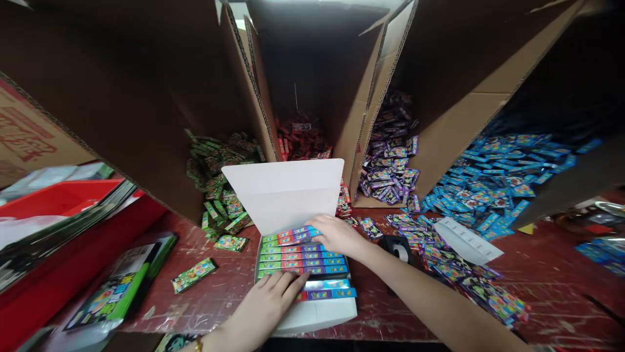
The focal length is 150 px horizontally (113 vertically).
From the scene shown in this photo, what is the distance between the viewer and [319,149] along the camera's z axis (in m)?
0.74

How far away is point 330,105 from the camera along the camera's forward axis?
0.66 m

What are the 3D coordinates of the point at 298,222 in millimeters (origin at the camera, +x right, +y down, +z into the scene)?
(-29, 152, 366)

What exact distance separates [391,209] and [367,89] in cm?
52.8

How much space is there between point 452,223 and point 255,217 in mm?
571

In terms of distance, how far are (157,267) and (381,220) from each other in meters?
0.69

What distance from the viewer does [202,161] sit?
23.81 inches

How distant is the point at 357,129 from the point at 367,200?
0.37 metres

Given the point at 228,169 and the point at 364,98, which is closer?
the point at 228,169

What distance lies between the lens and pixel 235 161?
558mm

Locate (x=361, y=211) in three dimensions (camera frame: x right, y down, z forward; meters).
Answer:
(0.188, 0.184, 0.580)

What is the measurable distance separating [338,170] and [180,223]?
65.2cm

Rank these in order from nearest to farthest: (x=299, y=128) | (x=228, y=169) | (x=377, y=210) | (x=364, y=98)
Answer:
(x=228, y=169)
(x=364, y=98)
(x=377, y=210)
(x=299, y=128)

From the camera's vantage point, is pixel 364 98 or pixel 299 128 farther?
pixel 299 128

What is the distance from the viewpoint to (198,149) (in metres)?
0.54

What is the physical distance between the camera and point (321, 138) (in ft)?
2.51

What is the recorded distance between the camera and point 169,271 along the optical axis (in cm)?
42.3

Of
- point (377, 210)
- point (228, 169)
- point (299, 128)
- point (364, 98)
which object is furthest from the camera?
point (299, 128)

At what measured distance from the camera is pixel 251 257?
1.453 feet

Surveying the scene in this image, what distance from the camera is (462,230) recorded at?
1.476 feet

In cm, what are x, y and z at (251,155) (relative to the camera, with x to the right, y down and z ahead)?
(-22.8, -9.6, 58.4)

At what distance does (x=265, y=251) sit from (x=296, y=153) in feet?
1.75
